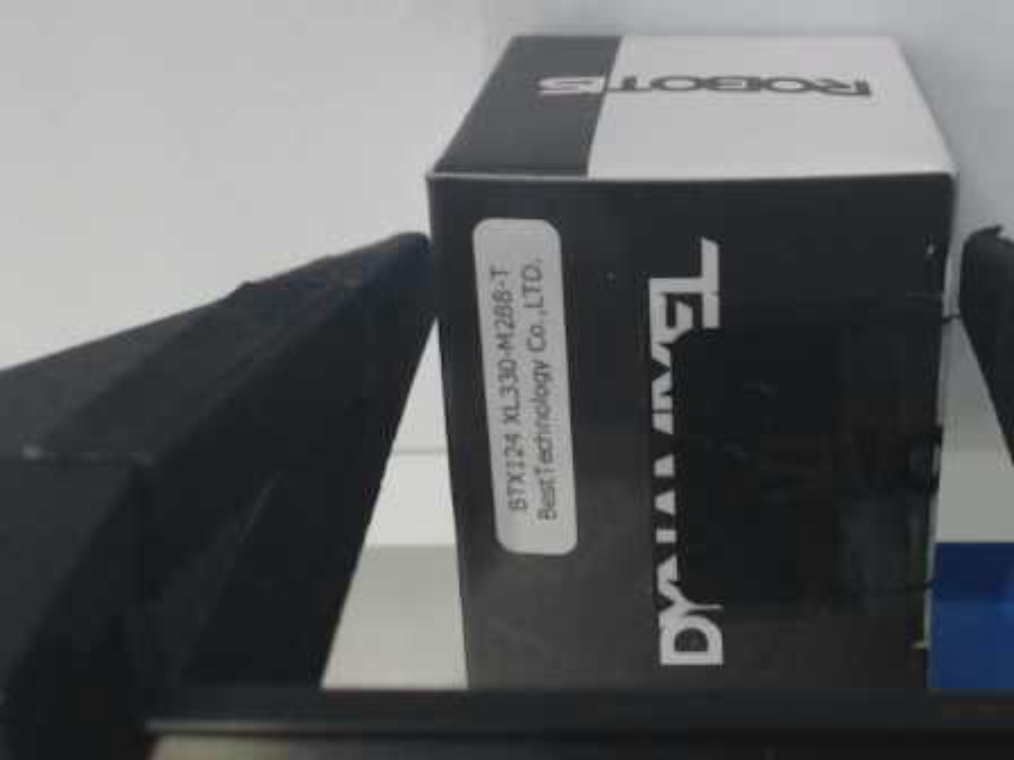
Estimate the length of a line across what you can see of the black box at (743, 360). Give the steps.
True size ~ 4.7 cm
Edge pixels: (443, 362), (941, 359)
Size in the image = sqrt((941 - 443)**2 + (362 - 359)**2) = 498 px
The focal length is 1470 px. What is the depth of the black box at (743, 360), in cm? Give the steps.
Distance = focal length * true size / size in the image = 1470 * 4.7 / 498 = 13.9 cm
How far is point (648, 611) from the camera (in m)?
0.148
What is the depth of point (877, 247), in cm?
13.5
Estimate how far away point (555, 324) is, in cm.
13.8
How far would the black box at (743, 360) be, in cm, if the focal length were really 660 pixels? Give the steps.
Distance = focal length * true size / size in the image = 660 * 4.7 / 498 = 6.2 cm
